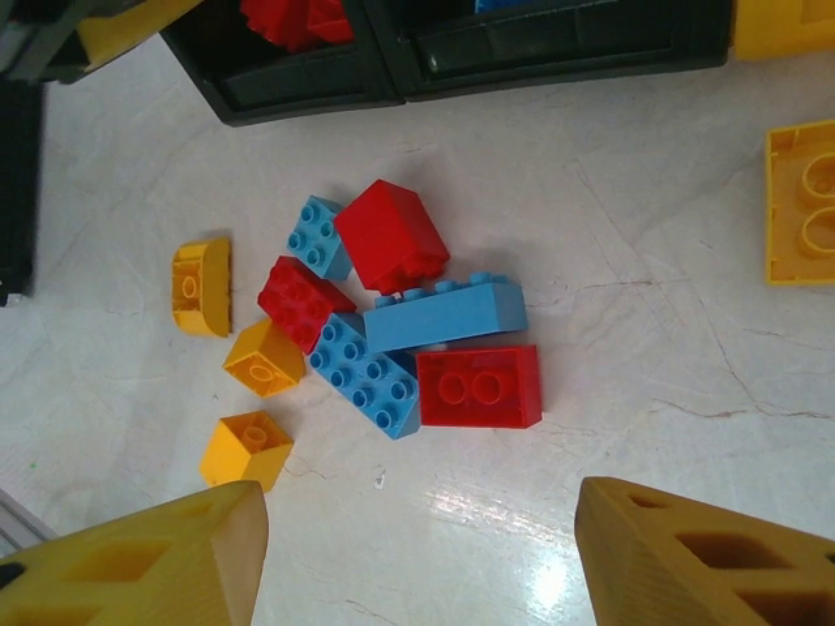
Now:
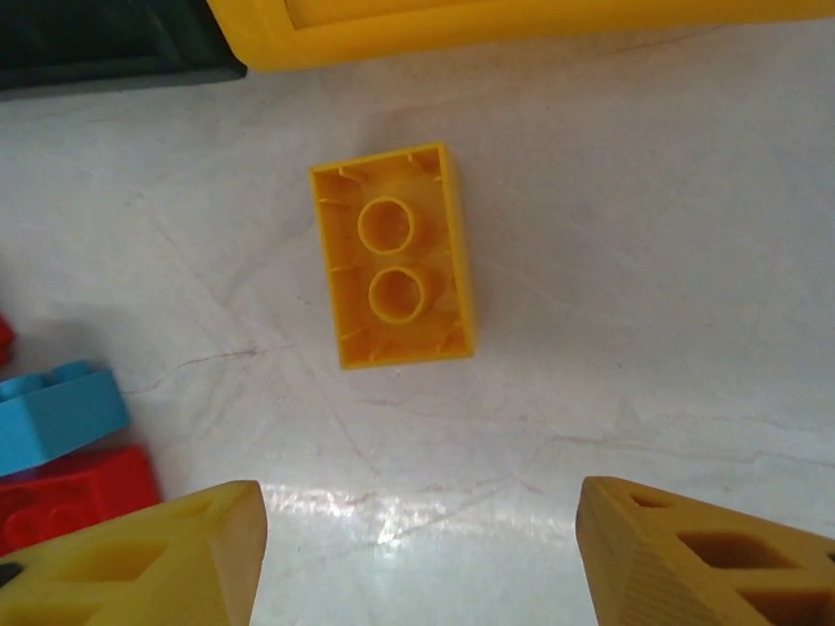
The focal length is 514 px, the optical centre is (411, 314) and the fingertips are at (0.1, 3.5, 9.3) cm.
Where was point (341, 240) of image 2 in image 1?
[782, 186]
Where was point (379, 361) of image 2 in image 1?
[802, 281]
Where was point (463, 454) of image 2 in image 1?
out of view
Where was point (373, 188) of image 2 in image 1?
[820, 146]
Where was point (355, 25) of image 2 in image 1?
out of view
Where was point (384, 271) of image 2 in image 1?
[823, 210]
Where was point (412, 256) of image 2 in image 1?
out of view
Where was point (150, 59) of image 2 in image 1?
[659, 52]
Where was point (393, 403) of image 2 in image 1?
[778, 335]
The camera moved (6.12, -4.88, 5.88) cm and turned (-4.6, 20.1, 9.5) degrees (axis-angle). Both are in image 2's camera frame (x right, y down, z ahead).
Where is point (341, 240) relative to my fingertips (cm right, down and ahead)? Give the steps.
Same point in image 1: (782, 186)
Lens distortion: small
Corrected for the turn = (782, 186) rotated by (4.6, -20.1, -9.5) degrees = (537, 126)
Parallax in x = 537 - 341 = 196 px
Pixels from centre = 537 - 411 = 126 px
Depth = (focal length · move right - pixels from centre · move ahead) / parallax = (514 · 6.12 - 126 · 5.88) / 196 = (3145.68 - 740.88) / 196 = 2404.8 / 196 = 12.3 cm
Right of the camera = (x - centre x) · depth / focal length = (341 - 411) · 12.3 / 514 = -1.7 cm
Down from the camera = (y - centre y) · depth / focal length = (240 - 314) · 12.3 / 514 = -1.8 cm
From the fingertips = (right, down, depth) - fingertips = (-1.7, -1.8, 12.3) - (0.1, 3.5, 9.3) = (-1.8, -5.3, 3.0) cm
Would closing now pinch that exact spot? no
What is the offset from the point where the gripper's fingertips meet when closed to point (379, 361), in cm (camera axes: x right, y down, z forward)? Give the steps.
Same point in image 1: (802, 281)
Lens distortion: small
Corrected for the turn = (802, 281) rotated by (4.6, -20.1, -9.5) degrees = (561, 207)
Parallax in x = 561 - 379 = 182 px
Pixels from centre = 561 - 411 = 150 px
Depth = (focal length · move right - pixels from centre · move ahead) / parallax = (514 · 6.12 - 150 · 5.88) / 182 = (3145.68 - 882) / 182 = 2263.68 / 182 = 12.4 cm
Right of the camera = (x - centre x) · depth / focal length = (379 - 411) · 12.4 / 514 = -0.8 cm
Down from the camera = (y - centre y) · depth / focal length = (361 - 314) · 12.4 / 514 = 1.1 cm
From the fingertips = (right, down, depth) - fingertips = (-0.8, 1.1, 12.4) - (0.1, 3.5, 9.3) = (-0.9, -2.4, 3.1) cm
Would closing now pinch that exact spot? no
